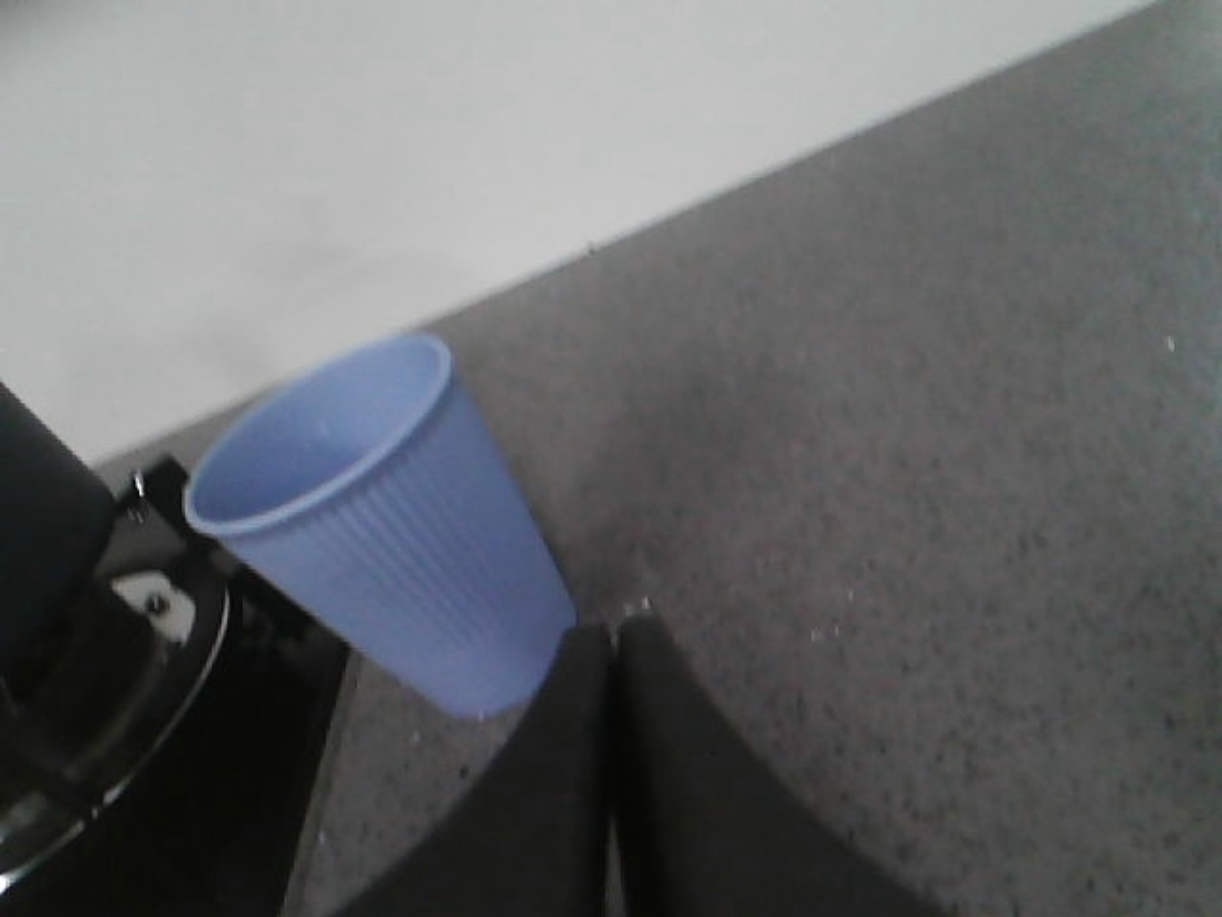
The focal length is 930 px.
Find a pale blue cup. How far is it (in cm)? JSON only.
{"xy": [363, 488], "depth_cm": 22.8}
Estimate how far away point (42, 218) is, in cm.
55.2
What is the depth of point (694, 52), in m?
0.520
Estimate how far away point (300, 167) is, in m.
0.543
